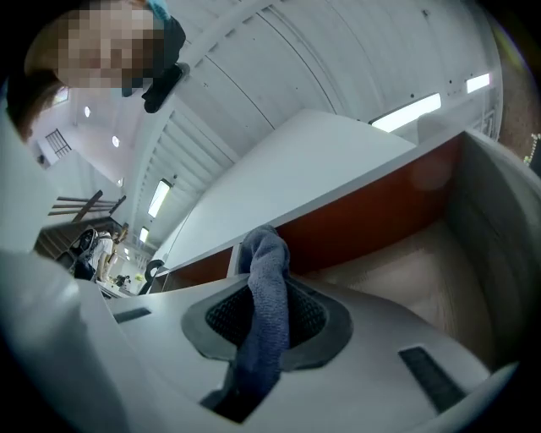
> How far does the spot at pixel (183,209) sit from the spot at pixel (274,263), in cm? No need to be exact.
around 284cm
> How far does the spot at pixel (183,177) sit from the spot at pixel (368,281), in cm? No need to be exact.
around 242cm
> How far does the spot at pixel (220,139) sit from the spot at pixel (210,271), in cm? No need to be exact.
around 170cm
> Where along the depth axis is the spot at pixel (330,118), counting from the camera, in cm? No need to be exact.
around 53cm
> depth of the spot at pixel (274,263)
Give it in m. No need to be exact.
around 0.09m
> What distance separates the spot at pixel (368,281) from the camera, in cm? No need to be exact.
around 14cm
